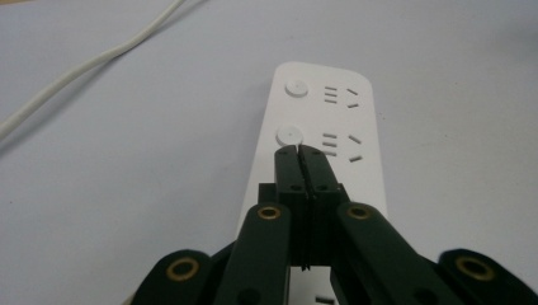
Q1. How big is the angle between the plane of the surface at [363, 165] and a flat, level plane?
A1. 1 degree

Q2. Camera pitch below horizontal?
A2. 52 degrees

